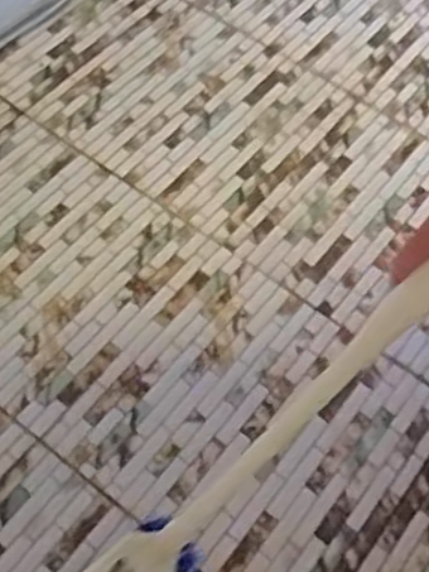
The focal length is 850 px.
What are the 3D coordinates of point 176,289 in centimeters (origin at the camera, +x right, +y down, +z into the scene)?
(-4.3, 0.4, 93.1)

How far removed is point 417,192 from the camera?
3.486ft

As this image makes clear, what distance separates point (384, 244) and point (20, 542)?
1.719 feet

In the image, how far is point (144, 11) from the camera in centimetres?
117.3

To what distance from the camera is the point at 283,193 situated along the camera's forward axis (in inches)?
40.32

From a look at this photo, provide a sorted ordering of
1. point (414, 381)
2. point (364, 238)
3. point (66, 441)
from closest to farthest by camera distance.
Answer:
1. point (66, 441)
2. point (414, 381)
3. point (364, 238)

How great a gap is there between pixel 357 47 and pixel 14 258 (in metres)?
0.568

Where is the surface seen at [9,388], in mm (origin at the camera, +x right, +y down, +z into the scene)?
(-206, 103, 842)

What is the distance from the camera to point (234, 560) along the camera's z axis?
78.6 centimetres

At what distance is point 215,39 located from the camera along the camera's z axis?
1.154 m

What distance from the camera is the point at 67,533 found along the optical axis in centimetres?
77.4

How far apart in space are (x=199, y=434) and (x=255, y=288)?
0.186 m

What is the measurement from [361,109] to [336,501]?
20.75 inches

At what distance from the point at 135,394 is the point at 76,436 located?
0.074m

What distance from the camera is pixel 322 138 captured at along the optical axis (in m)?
1.080

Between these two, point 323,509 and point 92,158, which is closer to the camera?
point 323,509

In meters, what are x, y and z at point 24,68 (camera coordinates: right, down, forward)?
(-0.245, -0.281, 1.081)

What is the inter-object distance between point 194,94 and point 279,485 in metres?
0.521

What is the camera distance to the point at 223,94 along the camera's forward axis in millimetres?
1100

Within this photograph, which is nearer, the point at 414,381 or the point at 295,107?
the point at 414,381

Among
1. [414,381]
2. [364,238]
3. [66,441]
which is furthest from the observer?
[364,238]

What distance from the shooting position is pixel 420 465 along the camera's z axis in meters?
0.864
